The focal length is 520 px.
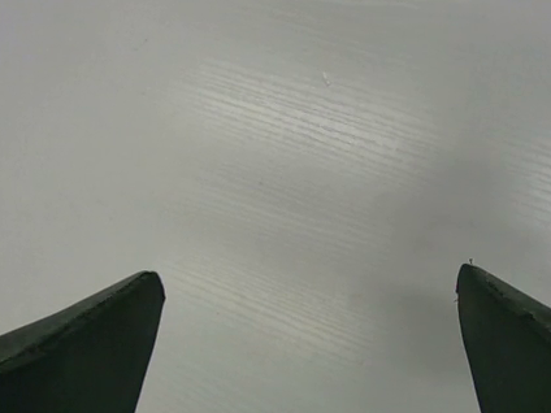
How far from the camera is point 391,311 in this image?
25.6 centimetres

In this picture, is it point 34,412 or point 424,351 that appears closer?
point 34,412

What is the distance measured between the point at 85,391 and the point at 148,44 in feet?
0.830

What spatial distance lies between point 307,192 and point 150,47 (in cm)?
13.4

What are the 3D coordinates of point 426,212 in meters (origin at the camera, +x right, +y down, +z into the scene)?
(0.075, 0.003, 0.248)

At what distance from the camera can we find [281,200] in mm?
281

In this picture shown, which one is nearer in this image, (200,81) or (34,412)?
(34,412)

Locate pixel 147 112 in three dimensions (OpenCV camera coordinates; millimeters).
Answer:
(-76, -57, 318)

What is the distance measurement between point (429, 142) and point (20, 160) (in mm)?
273

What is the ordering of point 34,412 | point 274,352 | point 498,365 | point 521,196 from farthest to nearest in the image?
point 274,352 → point 521,196 → point 498,365 → point 34,412

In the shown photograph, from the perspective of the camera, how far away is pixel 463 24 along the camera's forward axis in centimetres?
23.9

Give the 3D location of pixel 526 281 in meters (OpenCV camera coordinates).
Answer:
(0.117, 0.035, 0.228)

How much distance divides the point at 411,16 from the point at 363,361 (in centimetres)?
17.7

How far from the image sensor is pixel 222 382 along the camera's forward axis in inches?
11.75

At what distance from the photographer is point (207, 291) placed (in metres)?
0.302

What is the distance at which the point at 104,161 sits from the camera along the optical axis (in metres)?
0.332

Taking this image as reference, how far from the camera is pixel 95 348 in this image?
0.110 metres

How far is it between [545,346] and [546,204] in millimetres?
161

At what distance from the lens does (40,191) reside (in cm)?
35.5

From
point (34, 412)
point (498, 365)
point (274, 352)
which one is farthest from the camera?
point (274, 352)

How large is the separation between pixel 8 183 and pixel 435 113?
0.289m

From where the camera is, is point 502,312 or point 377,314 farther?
point 377,314

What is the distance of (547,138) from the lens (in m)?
0.224
